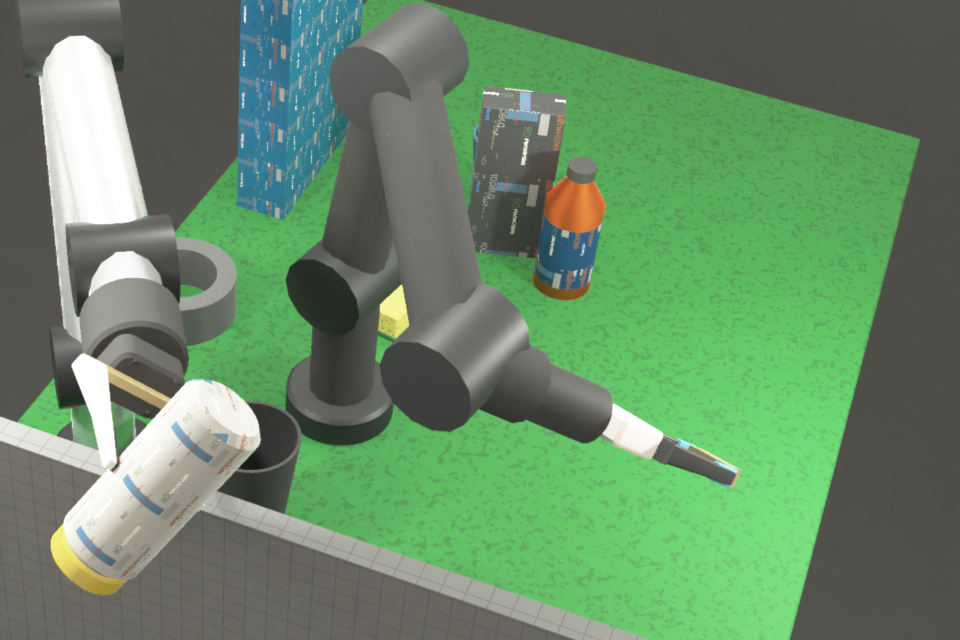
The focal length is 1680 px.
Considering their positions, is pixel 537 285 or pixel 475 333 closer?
pixel 475 333

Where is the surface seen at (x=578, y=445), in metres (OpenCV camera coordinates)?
(0.096, 0.123, 1.641)

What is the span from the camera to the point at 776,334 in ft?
5.907

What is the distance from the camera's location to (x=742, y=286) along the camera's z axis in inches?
73.08

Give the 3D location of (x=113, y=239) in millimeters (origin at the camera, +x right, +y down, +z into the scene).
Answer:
(-277, -61, 1269)

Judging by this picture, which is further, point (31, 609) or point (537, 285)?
point (537, 285)

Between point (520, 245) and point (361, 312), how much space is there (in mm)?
392

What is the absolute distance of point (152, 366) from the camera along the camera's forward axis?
1.169m

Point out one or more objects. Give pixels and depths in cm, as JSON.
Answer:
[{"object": "box", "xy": [514, 169], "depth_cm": 177.4}]

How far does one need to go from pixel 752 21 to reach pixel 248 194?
7.325ft

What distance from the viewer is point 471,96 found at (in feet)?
6.829

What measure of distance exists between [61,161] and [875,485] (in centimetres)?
173.5

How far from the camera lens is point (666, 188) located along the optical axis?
1980 mm

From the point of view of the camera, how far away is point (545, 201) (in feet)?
5.906

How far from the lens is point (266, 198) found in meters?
1.844

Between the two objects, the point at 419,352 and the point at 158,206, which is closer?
the point at 419,352

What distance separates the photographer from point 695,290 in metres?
1.842

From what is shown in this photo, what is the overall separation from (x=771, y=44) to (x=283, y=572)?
111.85 inches
